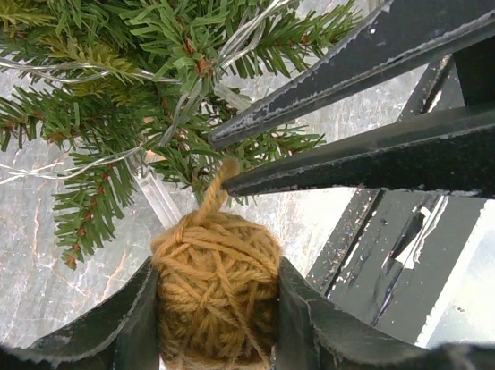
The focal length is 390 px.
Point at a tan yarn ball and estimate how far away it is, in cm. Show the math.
Location: (217, 252)
Opposite edges: (158, 276), (278, 267)
Apparent span = √((278 − 158)² + (276 − 267)²) = 120 px
Actual span ≈ 3.7 cm
Distance = focal length × actual span / apparent span = 390 × 3.7 / 120 = 12.0 cm
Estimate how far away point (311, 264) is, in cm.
43.3
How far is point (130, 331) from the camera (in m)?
0.080
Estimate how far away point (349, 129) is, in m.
0.444
